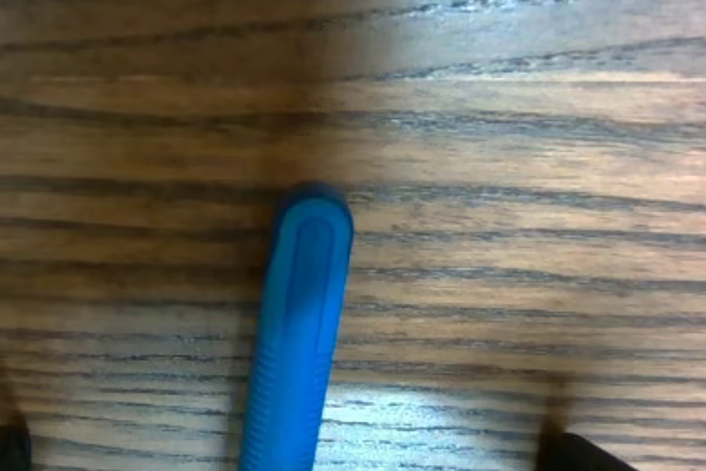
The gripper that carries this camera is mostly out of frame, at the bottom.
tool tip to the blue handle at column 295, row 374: 2.5 cm
